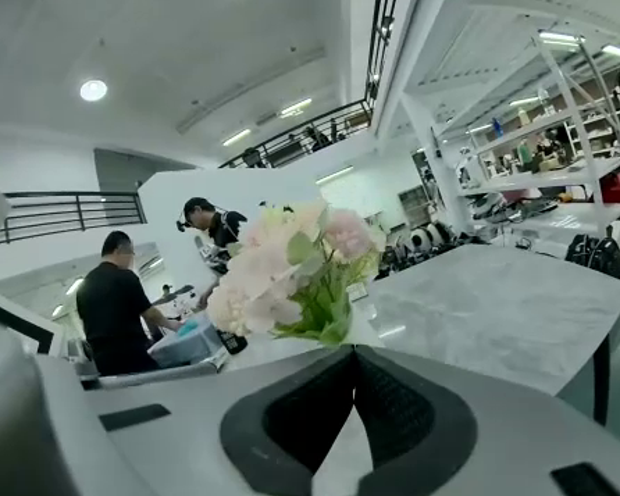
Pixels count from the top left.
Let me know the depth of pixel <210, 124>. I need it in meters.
6.72 m

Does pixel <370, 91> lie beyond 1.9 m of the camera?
Yes

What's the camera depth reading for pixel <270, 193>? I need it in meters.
3.83 m

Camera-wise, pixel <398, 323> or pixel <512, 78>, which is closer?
Pixel <398, 323>

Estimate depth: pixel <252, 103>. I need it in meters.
6.55 m

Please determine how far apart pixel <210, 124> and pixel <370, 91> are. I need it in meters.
5.62 m

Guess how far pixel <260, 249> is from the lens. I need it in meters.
0.14 m

